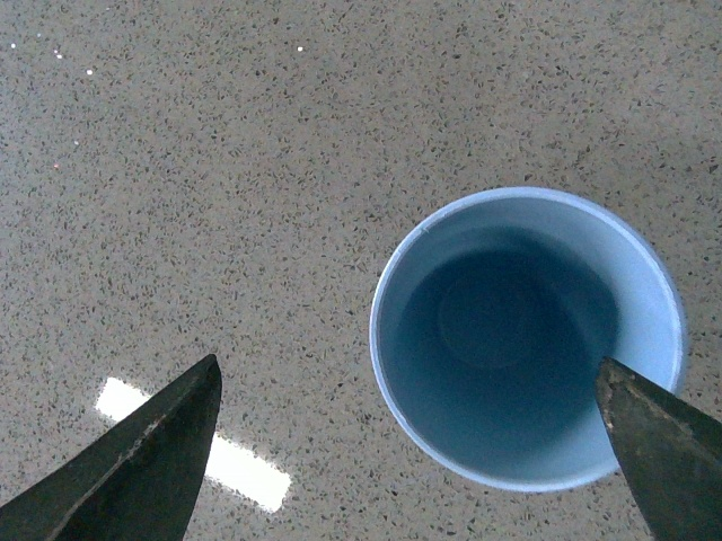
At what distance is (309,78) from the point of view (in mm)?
240

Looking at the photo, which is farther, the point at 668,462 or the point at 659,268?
the point at 659,268

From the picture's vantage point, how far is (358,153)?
232mm

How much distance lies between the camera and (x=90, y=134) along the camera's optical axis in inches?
10.36

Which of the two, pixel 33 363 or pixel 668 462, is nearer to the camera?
pixel 668 462

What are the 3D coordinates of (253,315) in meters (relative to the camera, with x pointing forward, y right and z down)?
(0.235, -0.056, 0.020)

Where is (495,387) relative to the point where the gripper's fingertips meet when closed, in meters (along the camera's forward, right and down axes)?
(0.094, 0.050, 0.027)

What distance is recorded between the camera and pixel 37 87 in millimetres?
274

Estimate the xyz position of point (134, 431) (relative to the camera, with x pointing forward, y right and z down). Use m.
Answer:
(0.073, -0.037, 0.025)

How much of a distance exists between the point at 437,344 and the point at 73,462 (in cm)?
16.3

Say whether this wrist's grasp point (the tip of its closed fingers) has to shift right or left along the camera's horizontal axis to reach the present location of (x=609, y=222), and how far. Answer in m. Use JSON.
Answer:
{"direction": "right", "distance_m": 0.052}

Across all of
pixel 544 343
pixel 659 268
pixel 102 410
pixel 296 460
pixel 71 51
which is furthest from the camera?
pixel 71 51

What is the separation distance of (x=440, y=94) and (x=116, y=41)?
0.195 metres

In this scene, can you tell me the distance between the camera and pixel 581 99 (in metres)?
0.213

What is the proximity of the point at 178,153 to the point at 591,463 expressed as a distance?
9.50 inches

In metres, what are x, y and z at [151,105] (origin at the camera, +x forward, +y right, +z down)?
(0.256, -0.120, -0.099)

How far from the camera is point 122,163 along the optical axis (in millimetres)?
257

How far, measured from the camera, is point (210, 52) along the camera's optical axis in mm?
252

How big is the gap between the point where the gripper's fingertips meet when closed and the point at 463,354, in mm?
119

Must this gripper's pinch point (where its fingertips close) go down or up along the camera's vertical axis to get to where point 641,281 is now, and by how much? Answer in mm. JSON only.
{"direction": "up", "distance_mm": 20}

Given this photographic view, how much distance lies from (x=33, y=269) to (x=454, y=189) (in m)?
0.246

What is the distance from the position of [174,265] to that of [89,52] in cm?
14.4

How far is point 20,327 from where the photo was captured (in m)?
0.262

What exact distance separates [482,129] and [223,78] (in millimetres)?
144

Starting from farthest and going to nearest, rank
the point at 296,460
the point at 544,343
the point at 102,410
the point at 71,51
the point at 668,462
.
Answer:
the point at 71,51 > the point at 102,410 > the point at 296,460 > the point at 544,343 > the point at 668,462

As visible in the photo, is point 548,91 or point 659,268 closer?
point 659,268

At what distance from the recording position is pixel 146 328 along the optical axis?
9.72 inches
